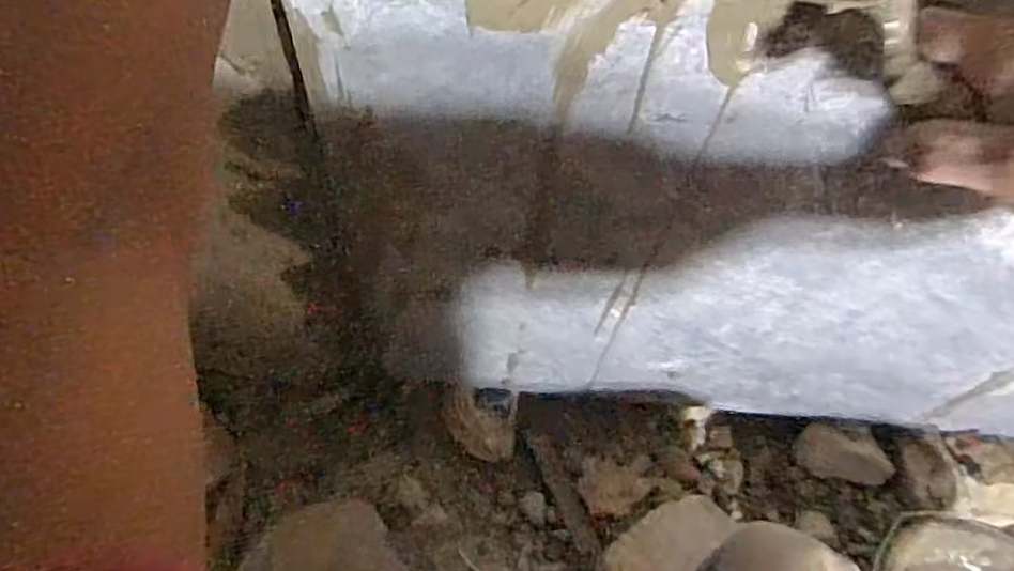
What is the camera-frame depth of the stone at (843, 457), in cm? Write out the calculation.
Opposite edges: (792, 452), (895, 469)
Real size across the view: about 12.3 cm
Size in pixels = sqrt((895 - 792)^2 + (469 - 452)^2) = 104 px
Focal length: about 780 px
Depth = focal length * real size / size in pixels = 780 * 12.3 / 104 = 92.2 cm
